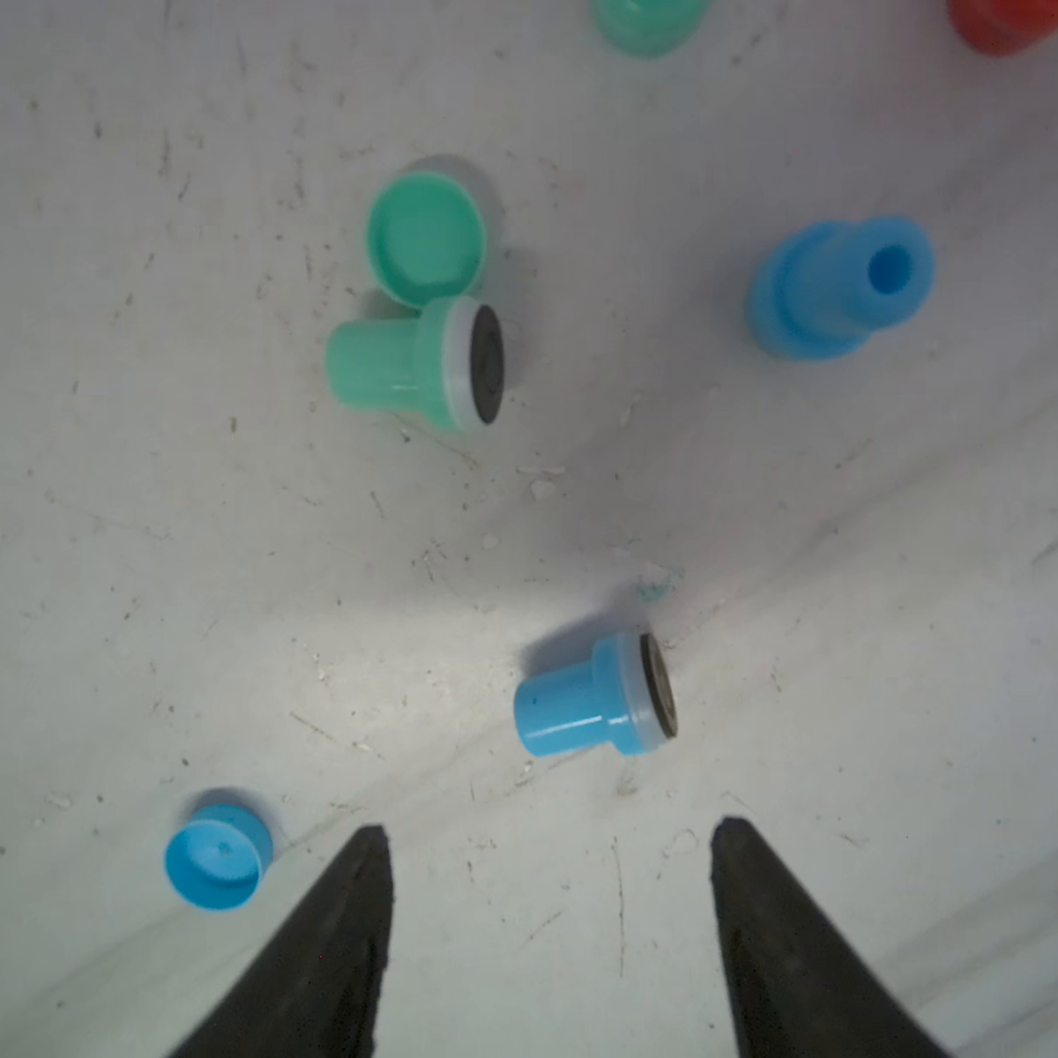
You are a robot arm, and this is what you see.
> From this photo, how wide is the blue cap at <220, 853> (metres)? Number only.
0.025
